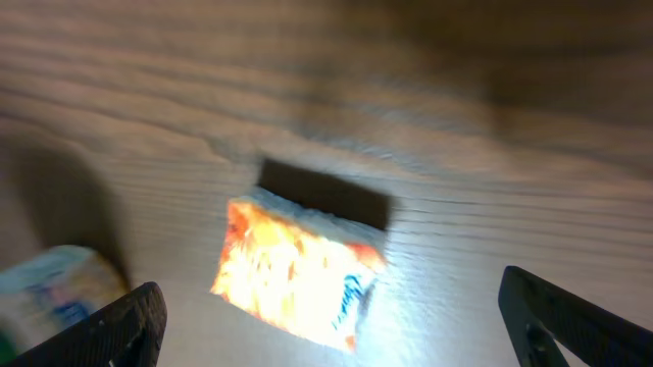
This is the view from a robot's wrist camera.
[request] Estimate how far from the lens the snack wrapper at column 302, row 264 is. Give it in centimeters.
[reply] Approximately 14.1 centimetres.
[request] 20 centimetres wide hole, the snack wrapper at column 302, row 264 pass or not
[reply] Yes.
